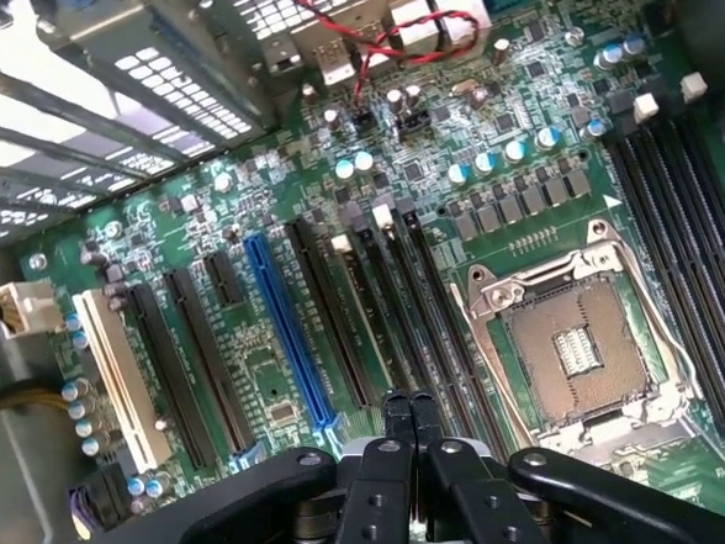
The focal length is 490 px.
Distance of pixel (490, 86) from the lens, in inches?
8.5 in, roughly.
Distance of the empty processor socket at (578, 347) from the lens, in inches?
8.4 in, roughly.
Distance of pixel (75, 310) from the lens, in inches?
9.3 in, roughly.
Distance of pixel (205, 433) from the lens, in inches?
9.0 in, roughly.
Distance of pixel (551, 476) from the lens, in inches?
3.8 in, roughly.
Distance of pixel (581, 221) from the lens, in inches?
8.4 in, roughly.
